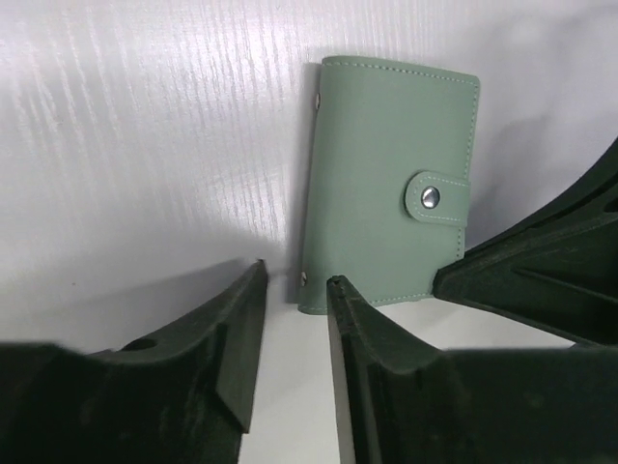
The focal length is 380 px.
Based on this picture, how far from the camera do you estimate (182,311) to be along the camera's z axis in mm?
143

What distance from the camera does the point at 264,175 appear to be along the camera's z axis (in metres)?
0.148

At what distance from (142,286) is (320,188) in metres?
0.075

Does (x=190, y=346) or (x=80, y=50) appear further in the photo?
(x=80, y=50)

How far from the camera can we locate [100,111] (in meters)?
0.114

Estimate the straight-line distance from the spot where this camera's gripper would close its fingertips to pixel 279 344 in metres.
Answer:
0.038

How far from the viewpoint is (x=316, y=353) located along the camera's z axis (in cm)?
18.5

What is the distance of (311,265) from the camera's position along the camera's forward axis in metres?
0.158

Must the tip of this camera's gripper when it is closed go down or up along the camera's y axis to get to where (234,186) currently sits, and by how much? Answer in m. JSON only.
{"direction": "up", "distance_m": 0.038}

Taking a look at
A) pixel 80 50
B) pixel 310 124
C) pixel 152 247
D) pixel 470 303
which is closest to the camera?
pixel 80 50

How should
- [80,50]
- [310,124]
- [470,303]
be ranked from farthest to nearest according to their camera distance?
[470,303]
[310,124]
[80,50]

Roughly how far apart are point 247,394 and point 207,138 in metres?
0.091

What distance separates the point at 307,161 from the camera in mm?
157

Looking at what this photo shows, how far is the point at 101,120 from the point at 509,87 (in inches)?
8.33

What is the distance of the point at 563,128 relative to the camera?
25.9 centimetres

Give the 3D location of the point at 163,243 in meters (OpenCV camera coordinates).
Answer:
(-0.052, 0.002, 0.133)

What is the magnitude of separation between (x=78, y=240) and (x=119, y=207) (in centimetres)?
1.6

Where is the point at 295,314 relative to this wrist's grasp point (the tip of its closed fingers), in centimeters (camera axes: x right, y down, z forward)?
(-0.1, 1.7, 2.3)

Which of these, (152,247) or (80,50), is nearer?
(80,50)

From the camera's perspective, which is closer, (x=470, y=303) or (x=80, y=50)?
(x=80, y=50)

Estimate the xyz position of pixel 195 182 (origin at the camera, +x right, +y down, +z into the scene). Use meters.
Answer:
(-0.041, -0.019, 0.134)

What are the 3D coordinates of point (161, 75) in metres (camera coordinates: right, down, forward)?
(-0.048, -0.051, 0.120)

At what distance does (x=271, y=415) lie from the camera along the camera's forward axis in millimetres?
179

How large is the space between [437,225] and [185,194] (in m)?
0.112

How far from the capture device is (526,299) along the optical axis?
0.574 feet

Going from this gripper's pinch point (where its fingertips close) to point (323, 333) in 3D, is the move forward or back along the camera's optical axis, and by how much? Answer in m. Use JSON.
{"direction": "forward", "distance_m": 0.035}

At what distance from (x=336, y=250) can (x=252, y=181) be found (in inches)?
1.74
